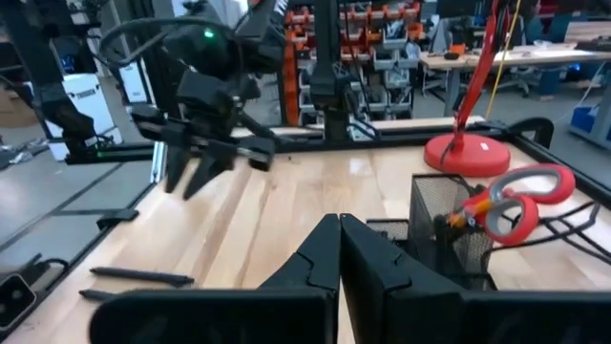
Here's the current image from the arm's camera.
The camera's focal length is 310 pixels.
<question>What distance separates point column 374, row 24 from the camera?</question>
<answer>187.2 cm</answer>
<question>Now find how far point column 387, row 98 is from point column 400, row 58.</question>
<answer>27.0 cm</answer>
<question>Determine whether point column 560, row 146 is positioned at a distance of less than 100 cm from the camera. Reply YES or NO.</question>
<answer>NO</answer>
